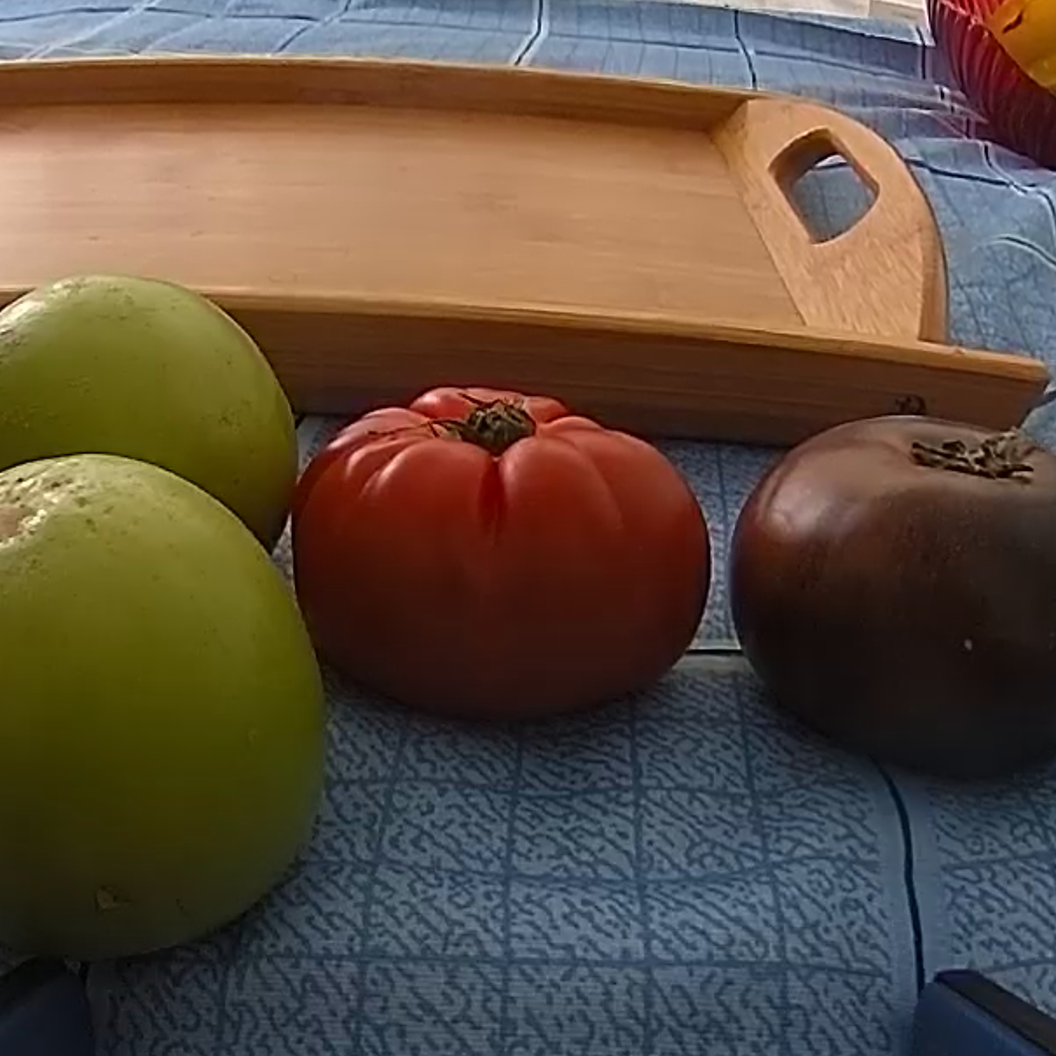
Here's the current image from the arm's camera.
Query: With the gripper camera view in mind, would the red tomato @ (503, 555) be wider than 3 centimeters?
Result: Yes
Query: Imagine the robot picked up the dark tomato @ (943, 590) and placed it at the red bowl @ (1027, 84). Would it have moved the object closer to the camera or farther from the camera?
Result: farther
Query: When the dark tomato @ (943, 590) is moved to the red tomato @ (503, 555), does it go right or left in the photo?
Result: left
